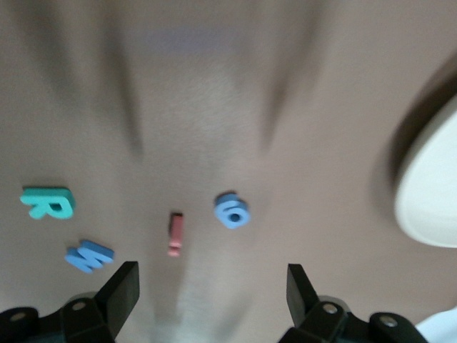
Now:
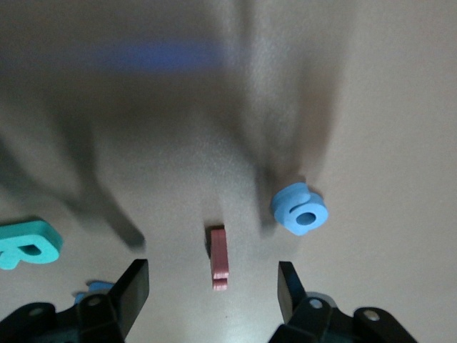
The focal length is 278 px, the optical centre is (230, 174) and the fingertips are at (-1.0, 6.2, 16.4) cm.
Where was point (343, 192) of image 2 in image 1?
[264, 204]
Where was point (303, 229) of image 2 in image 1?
[233, 224]
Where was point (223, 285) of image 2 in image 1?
[175, 251]
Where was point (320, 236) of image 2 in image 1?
[246, 233]
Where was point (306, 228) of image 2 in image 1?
[235, 224]
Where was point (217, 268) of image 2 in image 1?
[174, 240]
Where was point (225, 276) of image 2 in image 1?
[178, 246]
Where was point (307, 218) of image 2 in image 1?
[236, 217]
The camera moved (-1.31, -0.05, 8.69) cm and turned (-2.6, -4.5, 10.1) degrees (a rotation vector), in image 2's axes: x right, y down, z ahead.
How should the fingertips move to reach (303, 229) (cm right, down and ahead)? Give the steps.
Match in image 1: (233, 224)
Lens distortion: small
Without the rotation = (233, 224) rotated by (2.6, 4.5, -10.1) degrees = (262, 208)
Parallax in x = 262 − 303 = -41 px
Pixels from centre = 262 − 230 = 32 px
Depth = (focal length × move right − pixels from centre × move ahead) / parallax = (278 × (-1.31) − 32 × 8.69) / (-41) = (-364.18 − 278.08) / (-41) = -642.26 / (-41) = 15.7 cm
Right of the camera = (x − centre x) × depth / focal length = (303 − 230) × 15.7 / 278 = 4.1 cm
Down from the camera = (y − centre y) × depth / focal length = (229 − 174) × 15.7 / 278 = 3.1 cm
Offset = (right, down, depth) − fingertips = (4.1, 3.1, 15.7) − (-1.0, 6.2, 16.4) = (5.1, -3.1, -0.7) cm
Between the fingers? no
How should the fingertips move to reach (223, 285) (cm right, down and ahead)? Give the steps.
Match in image 1: (175, 251)
Lens distortion: small
Without the rotation = (175, 251) rotated by (2.6, 4.5, -10.1) degrees = (211, 243)
Parallax in y = 243 − 285 = -42 px
Pixels from centre = 243 − 174 = 69 px
Depth = (focal length × move down − pixels from centre × move ahead) / parallax = (278 × (-0.05) − 69 × 8.69) / (-42) = (-13.9 − 599.61) / (-42) = -613.51 / (-42) = 14.6 cm
Right of the camera = (x − centre x) × depth / focal length = (223 − 230) × 14.6 / 278 = -0.4 cm
Down from the camera = (y − centre y) × depth / focal length = (285 − 174) × 14.6 / 278 = 5.8 cm
Offset = (right, down, depth) − fingertips = (-0.4, 5.8, 14.6) − (-1.0, 6.2, 16.4) = (0.6, -0.4, -1.8) cm
Between the fingers? yes
